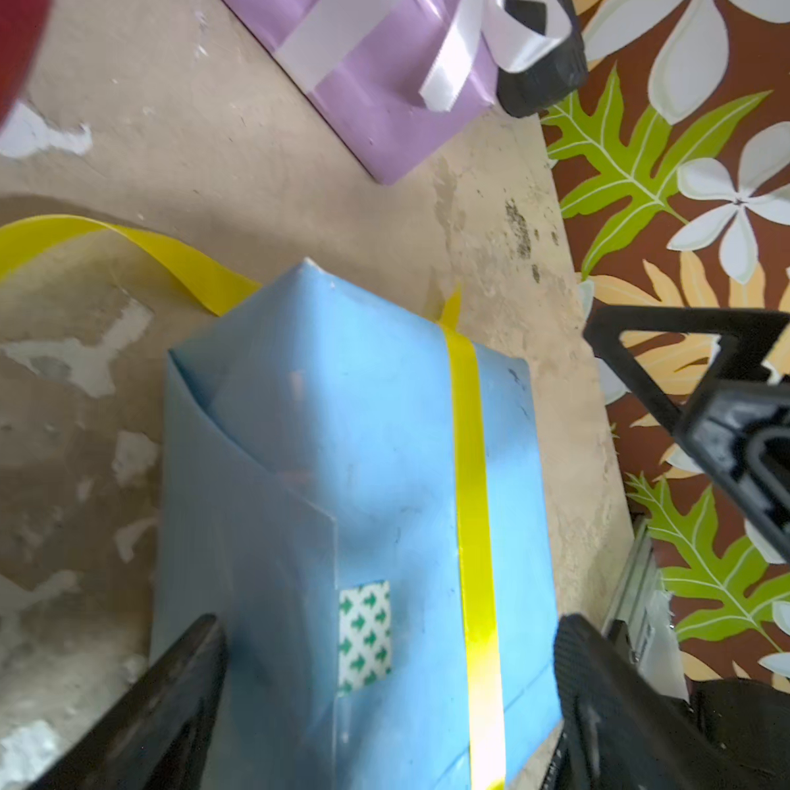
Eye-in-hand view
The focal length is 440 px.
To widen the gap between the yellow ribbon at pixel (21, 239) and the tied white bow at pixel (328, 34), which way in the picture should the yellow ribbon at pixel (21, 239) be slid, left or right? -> left
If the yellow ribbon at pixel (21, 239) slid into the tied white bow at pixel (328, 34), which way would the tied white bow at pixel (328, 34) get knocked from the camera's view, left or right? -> right
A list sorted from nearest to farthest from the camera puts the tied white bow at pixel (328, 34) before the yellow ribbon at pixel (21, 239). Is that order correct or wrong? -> wrong
